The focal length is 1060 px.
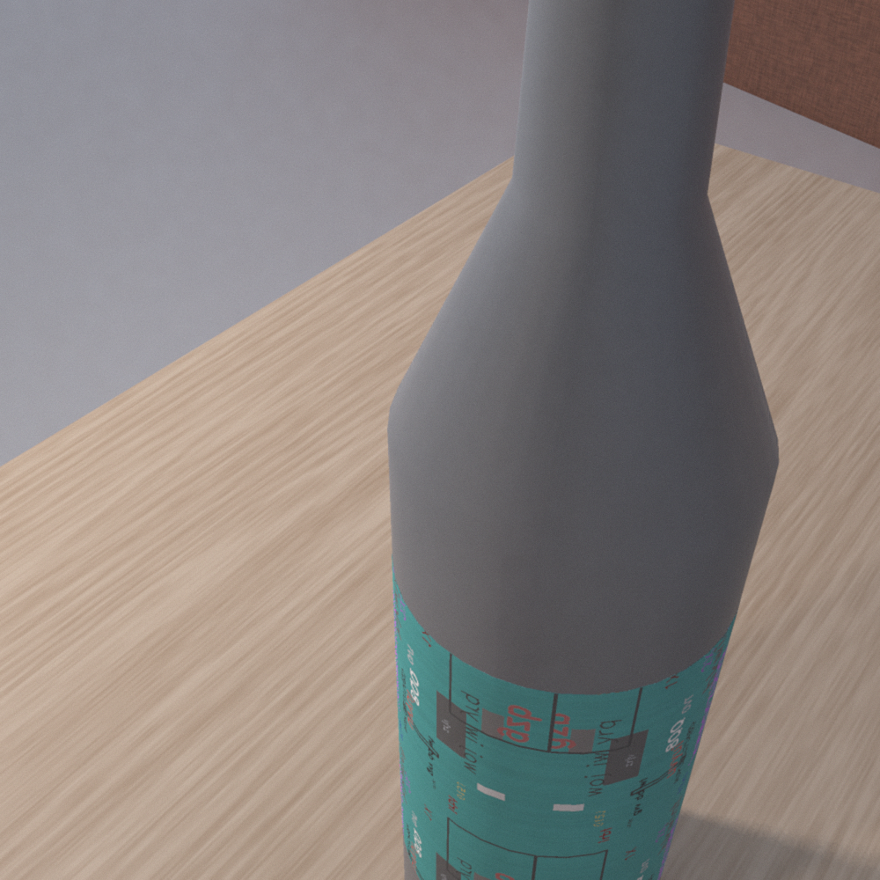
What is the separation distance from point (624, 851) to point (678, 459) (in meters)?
0.119

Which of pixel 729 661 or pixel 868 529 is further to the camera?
pixel 868 529

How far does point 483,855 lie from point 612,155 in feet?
0.560

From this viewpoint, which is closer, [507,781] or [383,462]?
[507,781]

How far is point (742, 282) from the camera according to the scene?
0.592m

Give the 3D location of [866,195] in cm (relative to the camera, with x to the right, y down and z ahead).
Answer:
(27.0, -15.5, 67.0)

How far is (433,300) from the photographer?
577 millimetres

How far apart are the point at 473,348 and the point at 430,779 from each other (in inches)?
4.62

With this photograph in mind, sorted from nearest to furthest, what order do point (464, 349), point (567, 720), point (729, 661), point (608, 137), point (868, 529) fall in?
point (608, 137)
point (464, 349)
point (567, 720)
point (729, 661)
point (868, 529)

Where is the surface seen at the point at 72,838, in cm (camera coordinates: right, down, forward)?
(-11.8, 12.8, 34.0)

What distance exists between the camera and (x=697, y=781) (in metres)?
0.356

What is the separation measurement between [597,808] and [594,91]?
15.3 centimetres

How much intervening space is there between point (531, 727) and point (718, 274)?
0.097 metres

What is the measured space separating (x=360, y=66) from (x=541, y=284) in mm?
3304

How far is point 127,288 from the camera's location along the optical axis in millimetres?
2306

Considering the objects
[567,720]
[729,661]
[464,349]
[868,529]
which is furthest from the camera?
[868,529]

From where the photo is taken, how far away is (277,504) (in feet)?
1.496

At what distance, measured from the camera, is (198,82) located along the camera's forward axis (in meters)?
3.165

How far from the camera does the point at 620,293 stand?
6.49 inches

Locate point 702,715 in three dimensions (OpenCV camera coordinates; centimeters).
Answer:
(5.8, 6.0, 23.2)

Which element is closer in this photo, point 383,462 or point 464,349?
point 464,349

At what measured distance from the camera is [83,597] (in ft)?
1.364

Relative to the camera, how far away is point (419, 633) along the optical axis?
8.54 inches
